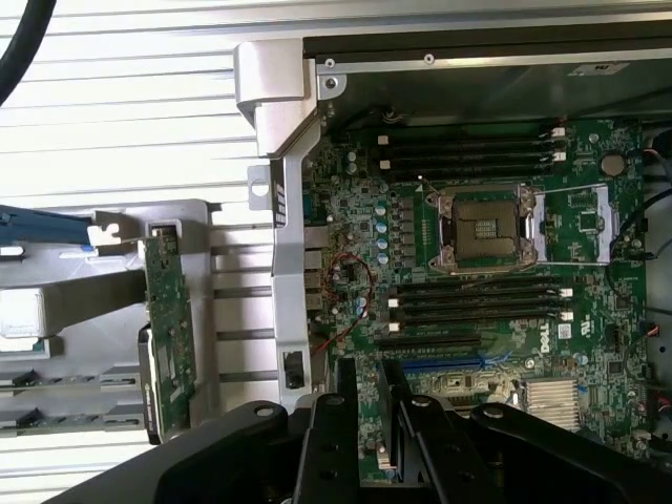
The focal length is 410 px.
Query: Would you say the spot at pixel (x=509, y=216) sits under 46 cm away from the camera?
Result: yes
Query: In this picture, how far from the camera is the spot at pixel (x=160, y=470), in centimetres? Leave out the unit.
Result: 7.8
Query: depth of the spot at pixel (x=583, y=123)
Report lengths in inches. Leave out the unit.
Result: 14.2
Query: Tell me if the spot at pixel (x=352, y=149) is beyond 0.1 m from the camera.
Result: yes
